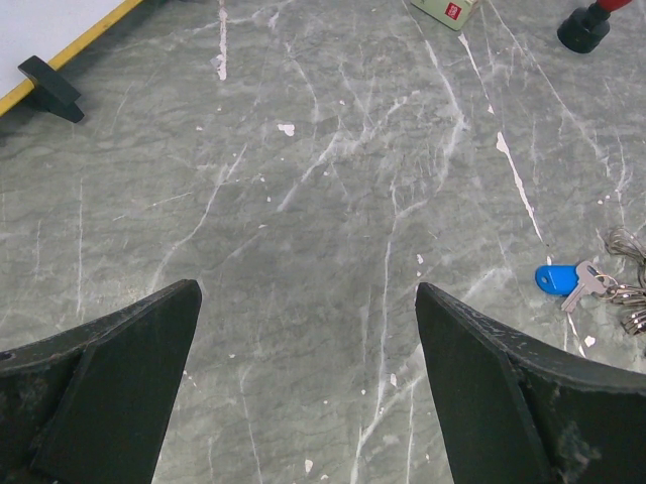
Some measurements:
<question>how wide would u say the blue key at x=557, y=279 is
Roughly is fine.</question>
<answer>2 centimetres</answer>
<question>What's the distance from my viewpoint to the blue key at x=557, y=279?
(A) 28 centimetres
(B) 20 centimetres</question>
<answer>A</answer>
